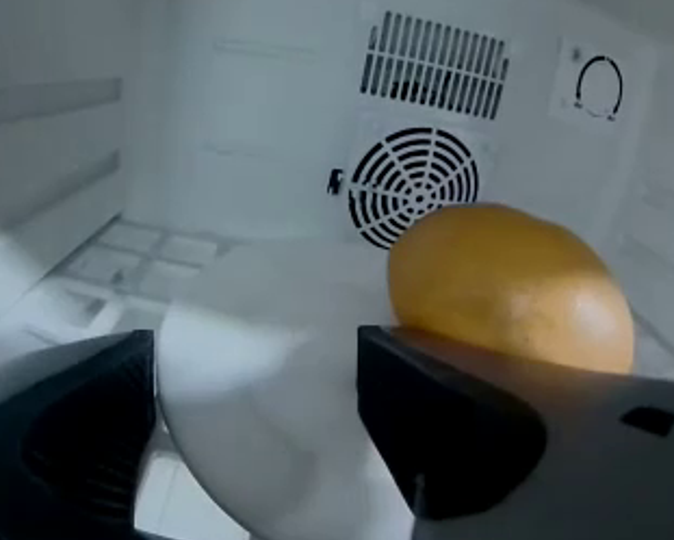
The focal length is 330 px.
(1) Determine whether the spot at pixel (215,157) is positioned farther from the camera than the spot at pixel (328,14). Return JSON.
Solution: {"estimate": true}
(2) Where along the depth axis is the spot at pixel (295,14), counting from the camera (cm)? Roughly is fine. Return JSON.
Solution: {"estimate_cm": 13}
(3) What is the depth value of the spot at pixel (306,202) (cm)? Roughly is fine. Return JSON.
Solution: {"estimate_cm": 19}
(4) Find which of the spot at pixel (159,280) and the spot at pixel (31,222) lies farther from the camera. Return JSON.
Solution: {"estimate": "spot at pixel (159,280)"}
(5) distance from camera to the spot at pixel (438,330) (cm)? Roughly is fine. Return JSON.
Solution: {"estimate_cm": 12}
